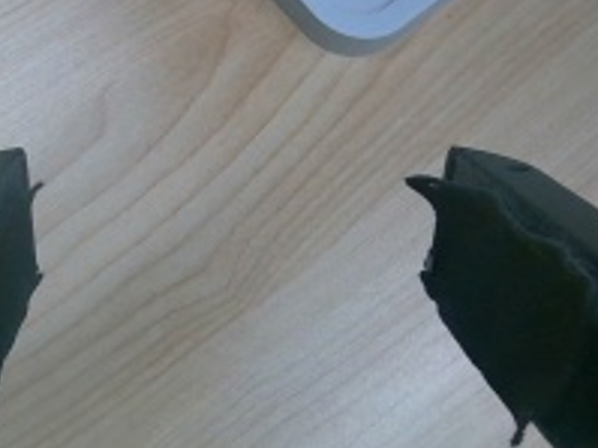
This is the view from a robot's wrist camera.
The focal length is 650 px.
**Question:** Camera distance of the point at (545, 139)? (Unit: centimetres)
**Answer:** 24.1

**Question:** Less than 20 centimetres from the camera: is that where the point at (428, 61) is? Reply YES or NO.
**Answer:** NO

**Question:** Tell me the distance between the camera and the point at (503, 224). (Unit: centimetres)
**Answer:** 9.4

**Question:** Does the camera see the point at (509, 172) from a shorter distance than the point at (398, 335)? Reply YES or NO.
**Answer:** YES

